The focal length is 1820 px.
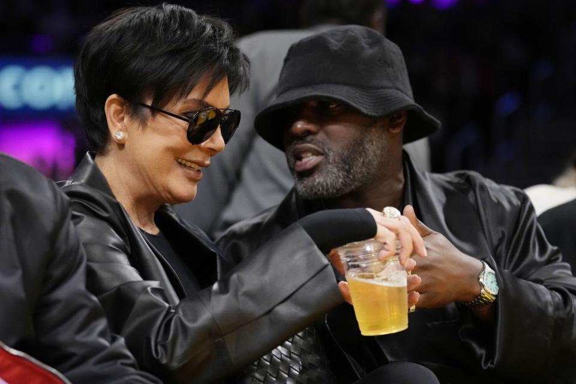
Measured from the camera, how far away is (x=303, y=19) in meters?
8.32

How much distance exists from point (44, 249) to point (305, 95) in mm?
2556

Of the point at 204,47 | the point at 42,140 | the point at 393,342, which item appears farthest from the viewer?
the point at 42,140

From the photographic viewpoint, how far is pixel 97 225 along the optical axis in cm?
425

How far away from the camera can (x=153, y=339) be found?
12.6 feet

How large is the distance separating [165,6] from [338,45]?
4.11 ft

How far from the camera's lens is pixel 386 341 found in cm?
553

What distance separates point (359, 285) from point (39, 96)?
13.6m

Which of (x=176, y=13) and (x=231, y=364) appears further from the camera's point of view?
(x=176, y=13)

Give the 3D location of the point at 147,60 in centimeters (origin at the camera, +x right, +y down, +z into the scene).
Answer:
(-35, -33, 452)

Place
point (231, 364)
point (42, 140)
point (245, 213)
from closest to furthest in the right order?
point (231, 364)
point (245, 213)
point (42, 140)

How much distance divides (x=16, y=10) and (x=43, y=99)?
1231mm

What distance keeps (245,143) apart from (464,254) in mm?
2323

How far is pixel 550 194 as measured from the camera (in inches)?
298

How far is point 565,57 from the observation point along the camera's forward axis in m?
21.6

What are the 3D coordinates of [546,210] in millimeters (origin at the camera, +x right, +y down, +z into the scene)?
(951, 67, 6680)

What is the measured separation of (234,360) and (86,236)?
510 millimetres

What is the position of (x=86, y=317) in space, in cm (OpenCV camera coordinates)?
(-38, 24, 345)

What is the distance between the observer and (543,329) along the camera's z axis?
5.30 m

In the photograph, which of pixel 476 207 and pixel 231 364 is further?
pixel 476 207

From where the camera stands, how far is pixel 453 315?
219 inches

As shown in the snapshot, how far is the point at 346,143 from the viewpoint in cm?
593

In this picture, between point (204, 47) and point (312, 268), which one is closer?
point (312, 268)
